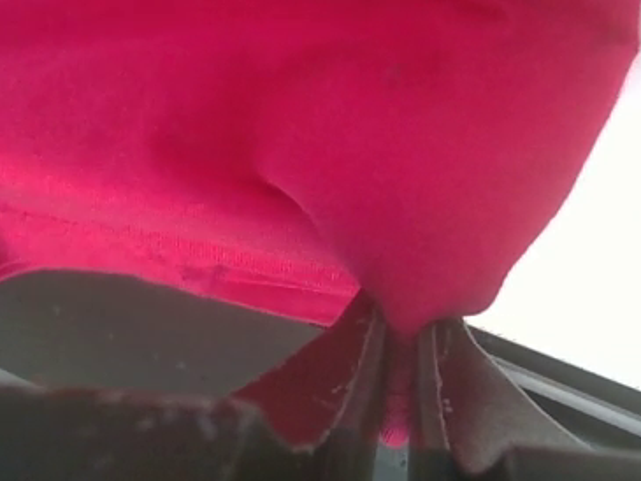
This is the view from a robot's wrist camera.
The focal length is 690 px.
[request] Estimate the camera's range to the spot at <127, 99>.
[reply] Approx. 6.7 inches.
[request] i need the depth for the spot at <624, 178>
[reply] Approx. 7.4 inches.
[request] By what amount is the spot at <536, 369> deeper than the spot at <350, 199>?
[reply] Approx. 4.2 inches.
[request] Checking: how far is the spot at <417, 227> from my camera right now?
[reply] Approx. 5.1 inches.
